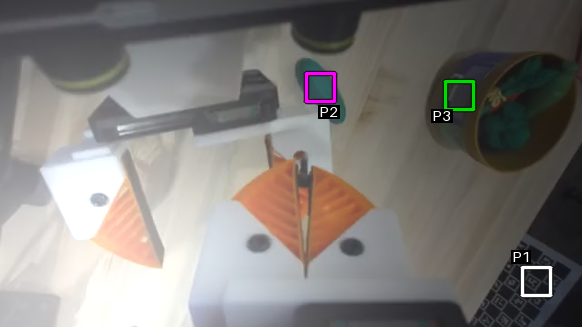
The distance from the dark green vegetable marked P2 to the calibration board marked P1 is 150.1 centimeters.
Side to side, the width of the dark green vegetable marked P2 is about 3.4 centimeters.
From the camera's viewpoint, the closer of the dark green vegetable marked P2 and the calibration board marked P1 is the dark green vegetable.
